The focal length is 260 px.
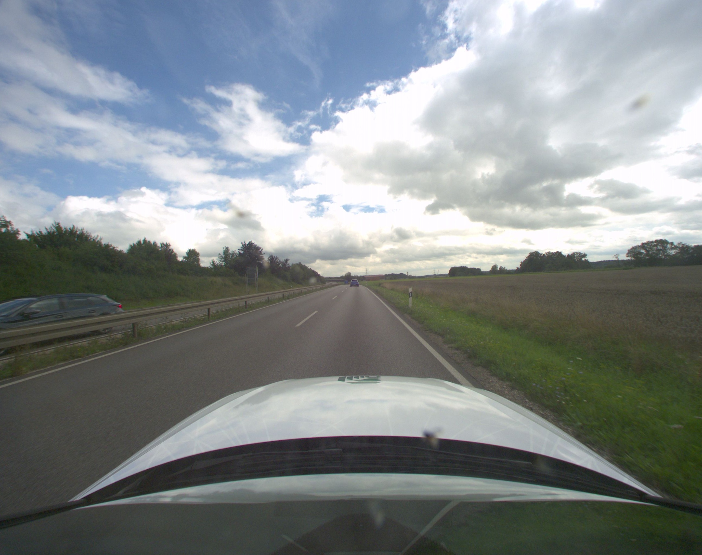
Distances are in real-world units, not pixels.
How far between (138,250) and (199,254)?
10.3m

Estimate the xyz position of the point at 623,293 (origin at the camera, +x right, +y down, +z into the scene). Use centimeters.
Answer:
(1358, 89, 1336)

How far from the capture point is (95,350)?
644cm

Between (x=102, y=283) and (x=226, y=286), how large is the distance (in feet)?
70.1

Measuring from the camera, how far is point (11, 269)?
2197 cm

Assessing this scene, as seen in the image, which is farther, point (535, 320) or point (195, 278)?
point (195, 278)

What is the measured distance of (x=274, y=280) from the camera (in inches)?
2987

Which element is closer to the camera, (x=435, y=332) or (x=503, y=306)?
(x=435, y=332)

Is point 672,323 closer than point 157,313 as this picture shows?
Yes

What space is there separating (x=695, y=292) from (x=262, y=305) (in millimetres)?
22235

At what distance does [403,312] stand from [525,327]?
4564mm

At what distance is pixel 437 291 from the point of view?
2129cm

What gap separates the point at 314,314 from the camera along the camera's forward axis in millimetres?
11266

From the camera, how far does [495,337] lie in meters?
6.13

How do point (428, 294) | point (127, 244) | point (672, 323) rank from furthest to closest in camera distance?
point (127, 244) > point (428, 294) > point (672, 323)

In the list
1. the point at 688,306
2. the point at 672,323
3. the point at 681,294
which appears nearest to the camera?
the point at 672,323

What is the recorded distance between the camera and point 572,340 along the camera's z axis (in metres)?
6.30

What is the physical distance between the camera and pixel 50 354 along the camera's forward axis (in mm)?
5970

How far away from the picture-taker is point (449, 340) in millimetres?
6157

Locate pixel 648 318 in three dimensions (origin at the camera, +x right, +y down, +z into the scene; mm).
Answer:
(7599, 1084, 6817)

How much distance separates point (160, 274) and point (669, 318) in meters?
46.6

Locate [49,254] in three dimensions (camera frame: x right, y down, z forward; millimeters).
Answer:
(-35068, -2376, 30030)

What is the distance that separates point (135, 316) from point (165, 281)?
34.5 m
